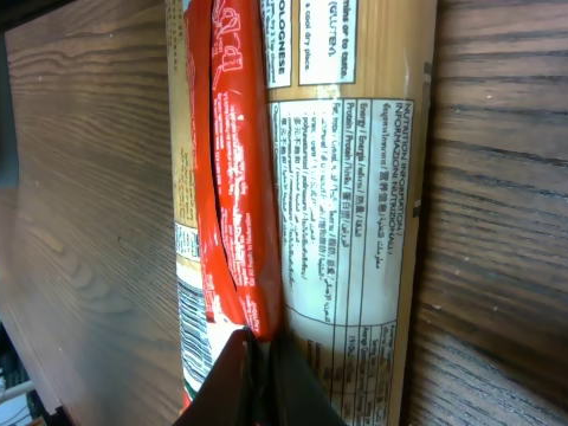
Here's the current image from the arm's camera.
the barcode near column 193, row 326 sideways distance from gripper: left: 1 inch
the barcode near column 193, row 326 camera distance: 5 inches
